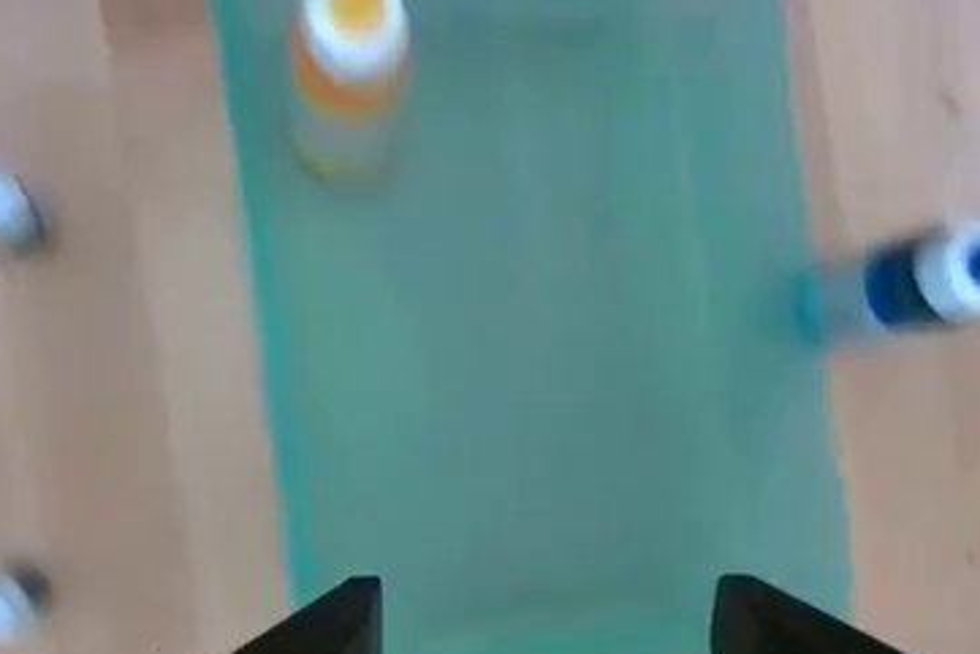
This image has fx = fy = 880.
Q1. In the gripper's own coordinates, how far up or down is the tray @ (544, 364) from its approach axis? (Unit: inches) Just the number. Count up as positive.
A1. -1.2

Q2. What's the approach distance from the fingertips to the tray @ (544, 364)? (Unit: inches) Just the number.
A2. 9.5

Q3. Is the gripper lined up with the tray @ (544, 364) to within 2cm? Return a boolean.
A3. false

